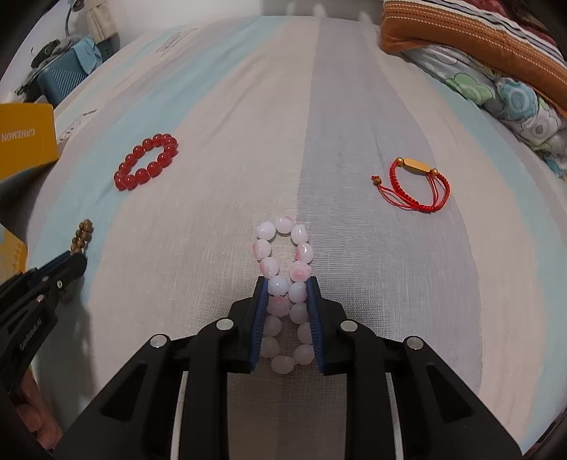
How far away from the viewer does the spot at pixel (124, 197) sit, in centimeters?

I'd say 15.6 cm.

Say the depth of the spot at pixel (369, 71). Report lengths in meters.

The camera is 0.324 m from the spot at pixel (369, 71).

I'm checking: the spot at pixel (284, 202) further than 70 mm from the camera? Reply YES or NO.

YES

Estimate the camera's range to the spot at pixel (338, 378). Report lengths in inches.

3.9 in, roughly.

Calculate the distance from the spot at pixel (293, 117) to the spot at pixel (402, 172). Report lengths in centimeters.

Just about 12.7 cm.

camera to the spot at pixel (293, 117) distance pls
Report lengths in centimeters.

Roughly 21.3 cm from the viewpoint.

